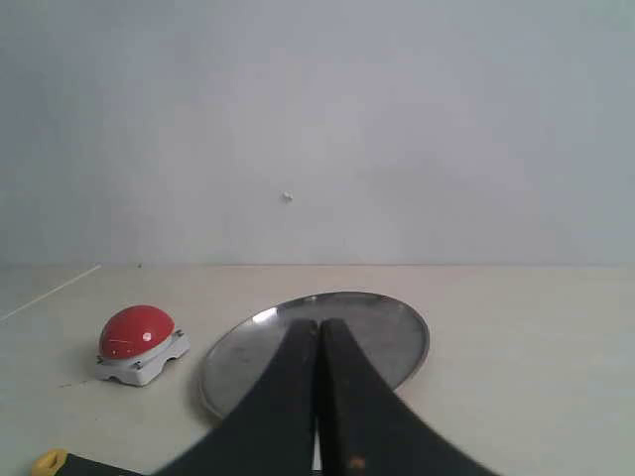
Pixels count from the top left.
How far is the plate @ (397, 327) located from the surface at (342, 449) in centimeters? Round it.
Answer:
52
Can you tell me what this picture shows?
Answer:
A dark gripper reaches over a pale tabletop holding a round grey dish and a red dome on a light base, with a plain pale wall behind.
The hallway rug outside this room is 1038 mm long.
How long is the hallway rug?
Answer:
1038 mm
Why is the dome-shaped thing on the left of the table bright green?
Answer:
It's red, not green.
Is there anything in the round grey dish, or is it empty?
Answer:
The round grey dish looks empty.
